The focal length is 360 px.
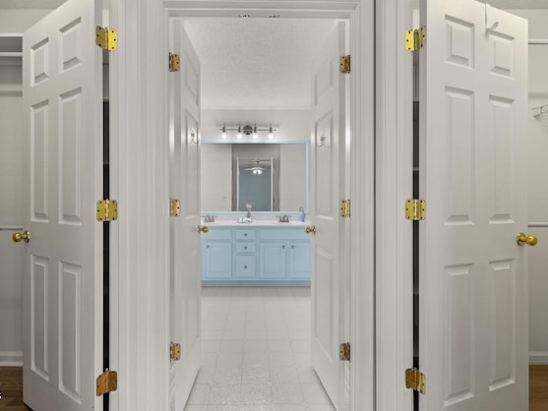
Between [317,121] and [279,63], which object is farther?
[279,63]

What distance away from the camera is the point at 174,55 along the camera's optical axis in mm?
1768

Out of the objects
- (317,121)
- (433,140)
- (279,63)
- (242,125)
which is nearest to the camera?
(433,140)

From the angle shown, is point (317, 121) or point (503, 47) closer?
point (503, 47)

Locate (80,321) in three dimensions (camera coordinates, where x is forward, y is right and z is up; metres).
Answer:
(1.55, -0.82, -0.49)

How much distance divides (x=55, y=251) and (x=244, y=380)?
1.36 m

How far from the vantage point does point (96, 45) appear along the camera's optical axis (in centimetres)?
148

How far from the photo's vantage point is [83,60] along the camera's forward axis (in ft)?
4.90

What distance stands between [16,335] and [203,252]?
7.99ft

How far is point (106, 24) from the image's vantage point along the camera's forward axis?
2174 mm

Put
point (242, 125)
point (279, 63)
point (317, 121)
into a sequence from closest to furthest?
point (317, 121) < point (279, 63) < point (242, 125)

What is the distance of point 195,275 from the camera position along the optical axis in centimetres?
226

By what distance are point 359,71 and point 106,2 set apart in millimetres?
1563

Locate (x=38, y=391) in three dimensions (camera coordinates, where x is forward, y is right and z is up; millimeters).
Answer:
(1823, -1168, -927)

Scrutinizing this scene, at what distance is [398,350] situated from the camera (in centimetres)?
155

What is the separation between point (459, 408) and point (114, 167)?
6.02 ft

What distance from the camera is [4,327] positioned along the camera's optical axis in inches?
97.1

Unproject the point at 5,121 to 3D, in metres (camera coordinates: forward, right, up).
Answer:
(2.43, -1.78, 0.56)

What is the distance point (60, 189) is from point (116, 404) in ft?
3.19

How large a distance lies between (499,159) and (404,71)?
62cm

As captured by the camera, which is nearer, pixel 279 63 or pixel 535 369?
pixel 535 369

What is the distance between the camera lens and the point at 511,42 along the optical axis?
1.70m

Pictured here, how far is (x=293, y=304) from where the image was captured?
13.2ft
